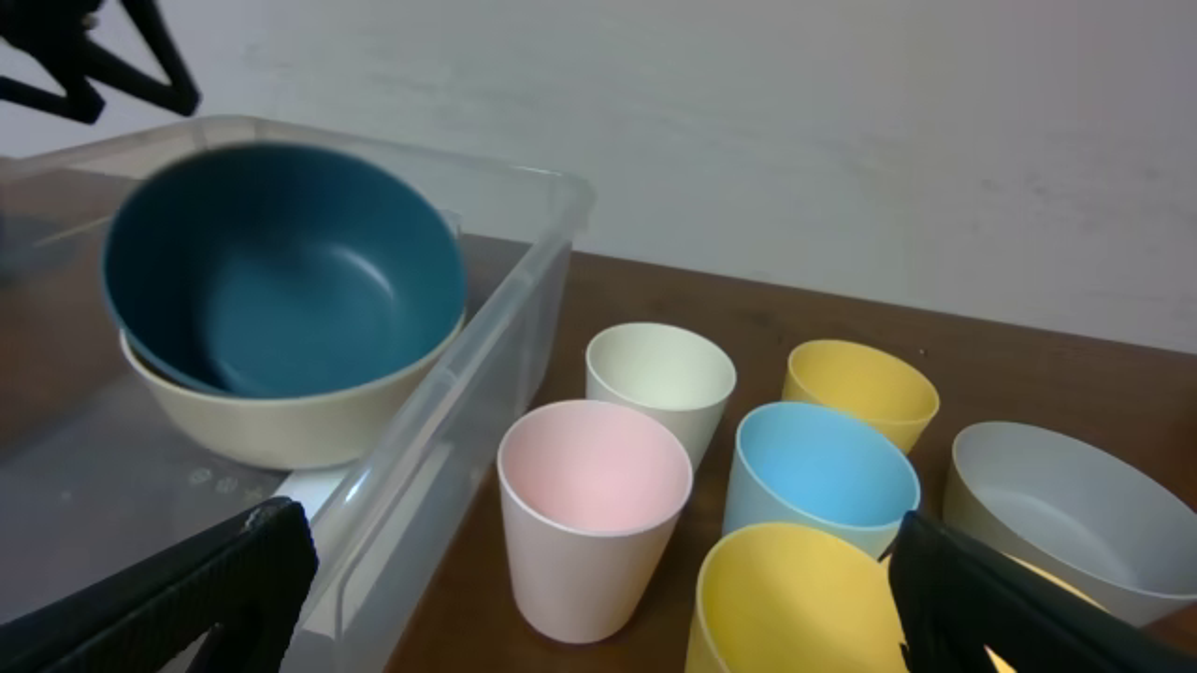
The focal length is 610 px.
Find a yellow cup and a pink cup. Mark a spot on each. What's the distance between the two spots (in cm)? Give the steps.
Yellow cup: pixel (846, 376), depth ≈ 35.1 cm
Pink cup: pixel (595, 475), depth ≈ 28.3 cm
Offset in the image plane ≈ 15.1 cm
Depth offset = 35.1 − 28.3 = 6.8 cm
Straight-line distance = √(offset in the image plane² + depth offset²) = √(15.1² + 6.8²) = 16.6 cm
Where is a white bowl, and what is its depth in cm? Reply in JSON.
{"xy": [1044, 498], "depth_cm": 36.6}
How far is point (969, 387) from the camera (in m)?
0.487
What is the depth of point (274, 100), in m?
0.601
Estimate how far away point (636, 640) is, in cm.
26.8
